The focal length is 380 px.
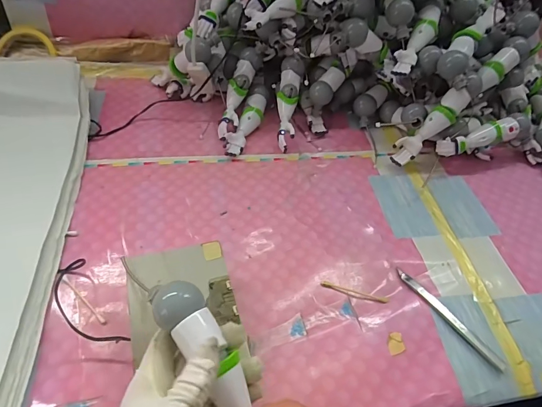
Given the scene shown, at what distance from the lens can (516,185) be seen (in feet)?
1.814

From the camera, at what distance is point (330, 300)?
410mm

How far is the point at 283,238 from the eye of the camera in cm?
45.9

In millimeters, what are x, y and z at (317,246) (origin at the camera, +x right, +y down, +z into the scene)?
(55, 51, 451)

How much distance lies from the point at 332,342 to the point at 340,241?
0.126 m

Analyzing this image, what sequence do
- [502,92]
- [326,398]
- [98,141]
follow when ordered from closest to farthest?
[326,398] < [98,141] < [502,92]

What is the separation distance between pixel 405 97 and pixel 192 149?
33.8 cm

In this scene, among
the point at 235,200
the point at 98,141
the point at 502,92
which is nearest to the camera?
the point at 235,200

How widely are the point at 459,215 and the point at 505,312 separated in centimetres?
13.3

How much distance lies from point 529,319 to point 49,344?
48.8 cm

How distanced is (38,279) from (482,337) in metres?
0.457

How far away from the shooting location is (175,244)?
1.438ft

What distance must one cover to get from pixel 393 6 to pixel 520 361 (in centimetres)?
45.4

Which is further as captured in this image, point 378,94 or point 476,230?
point 378,94

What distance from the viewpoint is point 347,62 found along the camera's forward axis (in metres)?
0.566

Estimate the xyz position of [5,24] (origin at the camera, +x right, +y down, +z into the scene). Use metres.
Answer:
(-0.425, -0.285, 0.605)

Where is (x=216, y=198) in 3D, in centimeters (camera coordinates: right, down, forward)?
(-6.9, -0.6, 48.8)

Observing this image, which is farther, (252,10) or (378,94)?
(378,94)

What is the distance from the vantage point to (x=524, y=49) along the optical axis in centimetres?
52.5

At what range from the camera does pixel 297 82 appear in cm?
56.9

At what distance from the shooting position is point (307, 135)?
58.7cm

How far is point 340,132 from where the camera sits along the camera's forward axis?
23.99 inches

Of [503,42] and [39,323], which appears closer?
[39,323]
